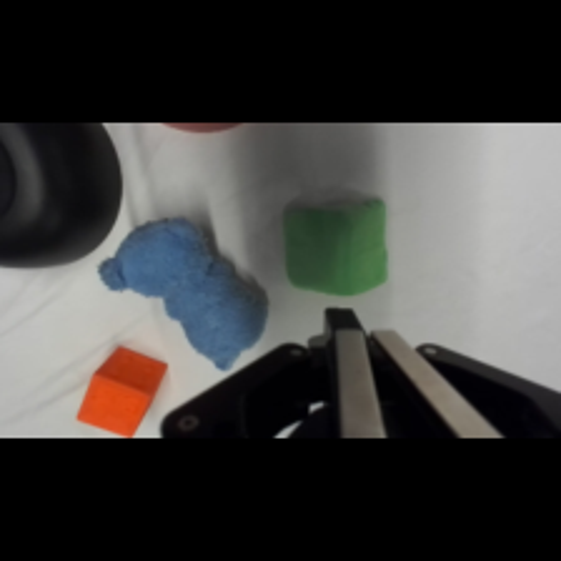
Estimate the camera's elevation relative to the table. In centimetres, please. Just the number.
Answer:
30.0
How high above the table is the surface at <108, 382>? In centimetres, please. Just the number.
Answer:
4.6
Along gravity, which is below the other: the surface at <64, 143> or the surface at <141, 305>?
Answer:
surface at <141, 305>
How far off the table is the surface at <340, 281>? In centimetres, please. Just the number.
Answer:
4.7
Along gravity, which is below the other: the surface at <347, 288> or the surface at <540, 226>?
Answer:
surface at <540, 226>
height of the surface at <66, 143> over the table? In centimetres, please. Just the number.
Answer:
3.4
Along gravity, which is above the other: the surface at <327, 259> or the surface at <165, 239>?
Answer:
surface at <165, 239>
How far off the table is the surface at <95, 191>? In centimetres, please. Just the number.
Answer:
2.4
